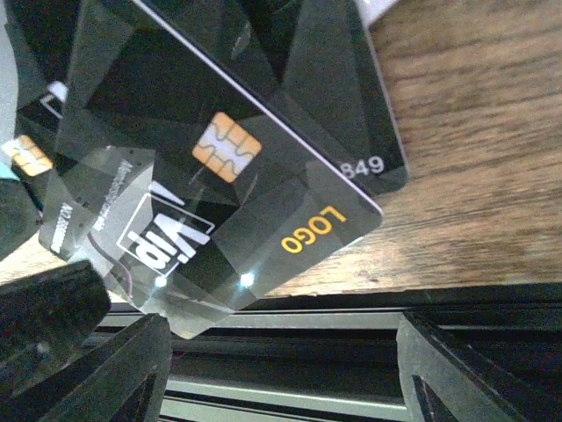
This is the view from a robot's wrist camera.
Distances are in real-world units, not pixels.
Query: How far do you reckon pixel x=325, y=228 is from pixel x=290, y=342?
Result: 0.077 m.
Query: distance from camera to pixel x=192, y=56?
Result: 0.049 m.
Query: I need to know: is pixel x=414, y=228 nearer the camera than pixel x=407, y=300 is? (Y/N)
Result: Y.
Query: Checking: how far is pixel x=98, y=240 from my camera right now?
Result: 0.089 m.
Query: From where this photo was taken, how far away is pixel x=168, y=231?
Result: 0.077 m.
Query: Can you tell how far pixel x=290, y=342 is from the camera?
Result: 0.126 m.
